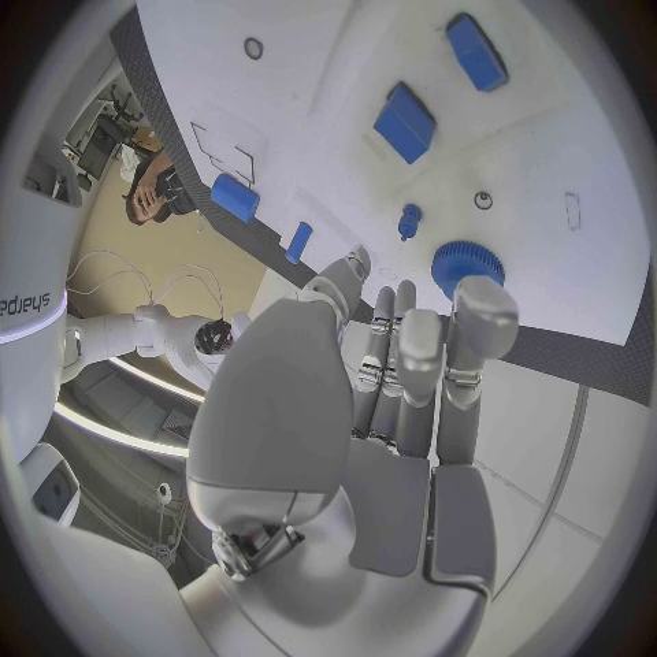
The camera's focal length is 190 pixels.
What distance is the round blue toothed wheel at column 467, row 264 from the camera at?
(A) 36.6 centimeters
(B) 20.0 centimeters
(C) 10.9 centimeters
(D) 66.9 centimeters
(C)
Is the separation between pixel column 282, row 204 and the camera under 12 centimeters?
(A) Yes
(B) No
(B)
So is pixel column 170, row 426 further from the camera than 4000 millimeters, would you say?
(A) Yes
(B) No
(B)
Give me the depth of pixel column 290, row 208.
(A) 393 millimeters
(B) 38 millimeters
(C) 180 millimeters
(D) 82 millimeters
(C)
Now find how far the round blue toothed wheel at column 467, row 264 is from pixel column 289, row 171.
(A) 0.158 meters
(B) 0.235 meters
(A)
